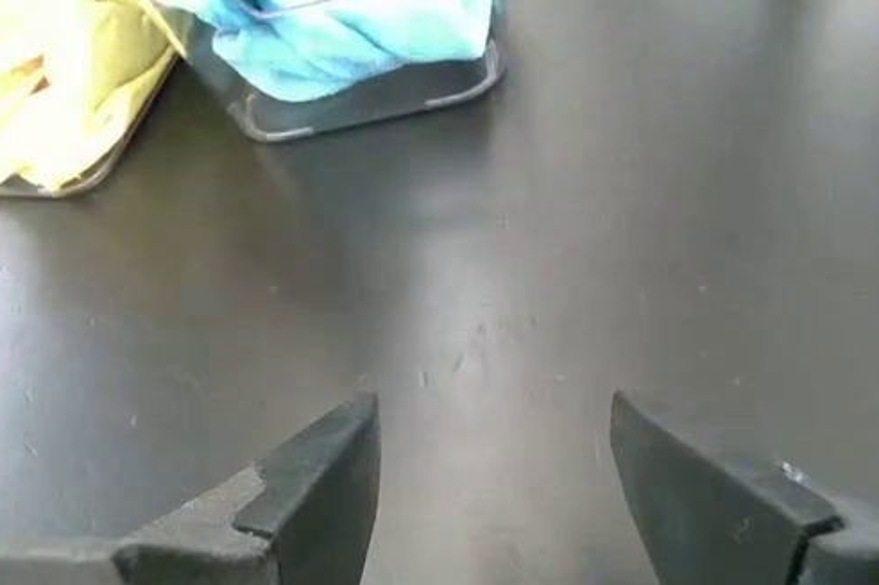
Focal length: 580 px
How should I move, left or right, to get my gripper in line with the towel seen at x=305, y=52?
left
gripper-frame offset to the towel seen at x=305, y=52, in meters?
left by 0.077 meters / up by 0.085 meters / forward by 0.208 meters
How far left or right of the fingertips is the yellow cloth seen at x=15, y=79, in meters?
left by 0.224 meters
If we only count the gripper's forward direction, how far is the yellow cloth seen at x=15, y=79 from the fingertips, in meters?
0.213 meters
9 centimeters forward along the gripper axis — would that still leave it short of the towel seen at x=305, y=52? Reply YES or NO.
YES
